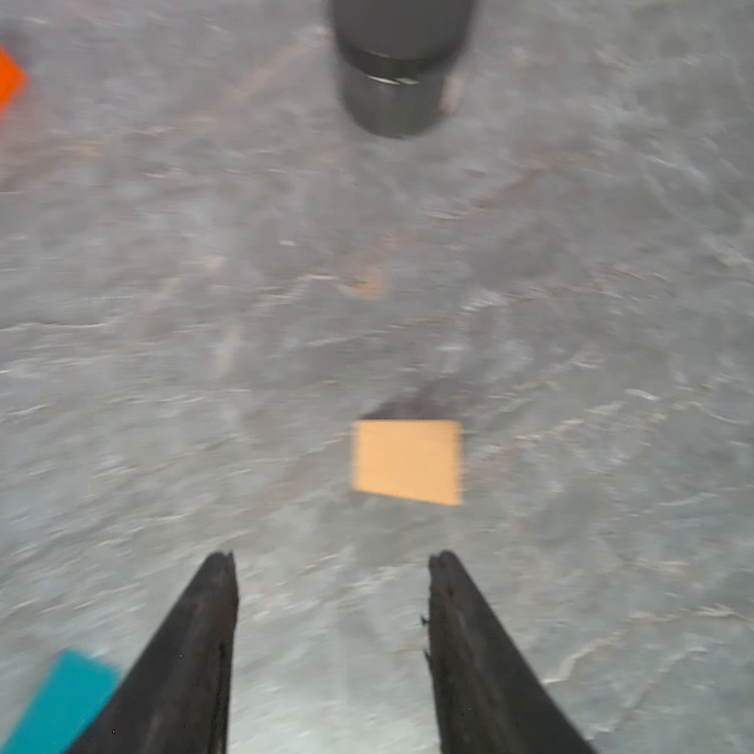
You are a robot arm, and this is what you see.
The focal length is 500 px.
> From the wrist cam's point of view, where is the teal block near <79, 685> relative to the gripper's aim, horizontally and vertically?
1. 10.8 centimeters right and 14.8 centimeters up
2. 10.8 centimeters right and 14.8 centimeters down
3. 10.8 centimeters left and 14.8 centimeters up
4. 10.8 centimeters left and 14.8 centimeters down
4.
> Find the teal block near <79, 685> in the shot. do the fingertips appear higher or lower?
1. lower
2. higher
2.
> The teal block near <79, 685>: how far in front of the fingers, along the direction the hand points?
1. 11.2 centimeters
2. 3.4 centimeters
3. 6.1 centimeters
3.
